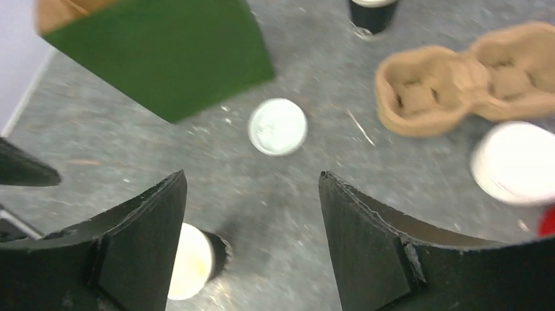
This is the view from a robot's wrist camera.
1. how far is the brown pulp cup carrier located at (439,84) in front of gripper along the direction its pointing
[m] Round it.
0.24
2. What is the projected distance from the fingertips to the bag located at (160,31) along the approach direction in m? Round it.
0.25
3. Left or right of the gripper: the bag located at (160,31)?
left
